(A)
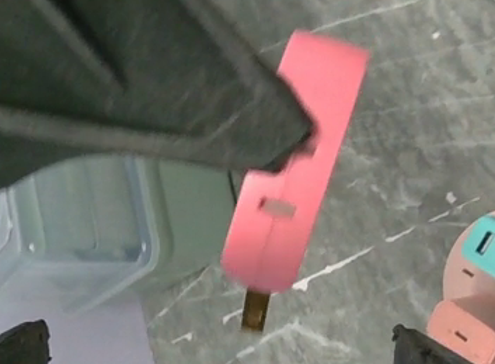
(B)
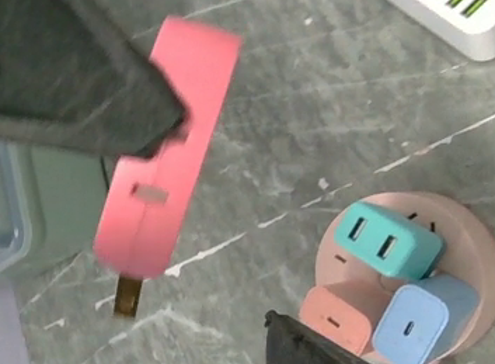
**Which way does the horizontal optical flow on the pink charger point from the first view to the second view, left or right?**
left

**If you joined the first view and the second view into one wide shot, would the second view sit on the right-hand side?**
yes

